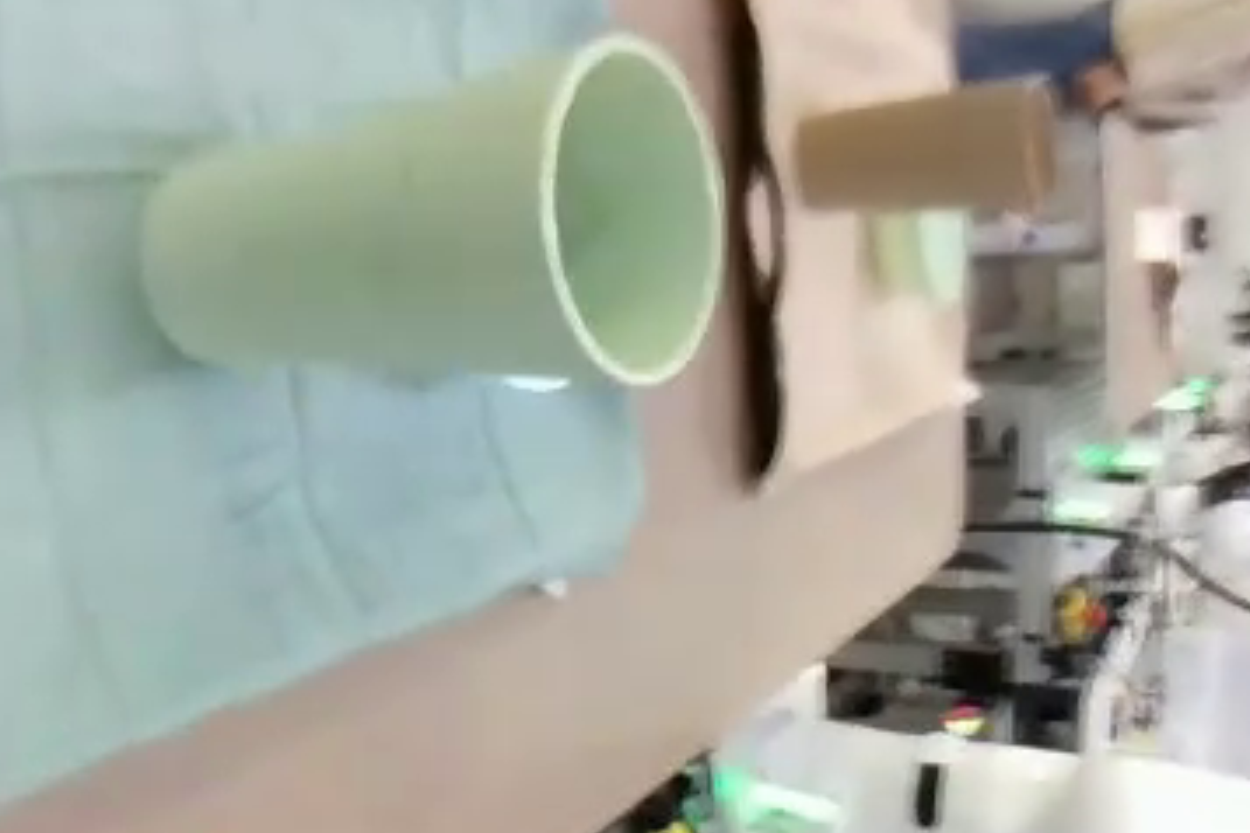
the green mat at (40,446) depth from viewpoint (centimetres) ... 33.5
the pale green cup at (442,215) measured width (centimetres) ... 7.1
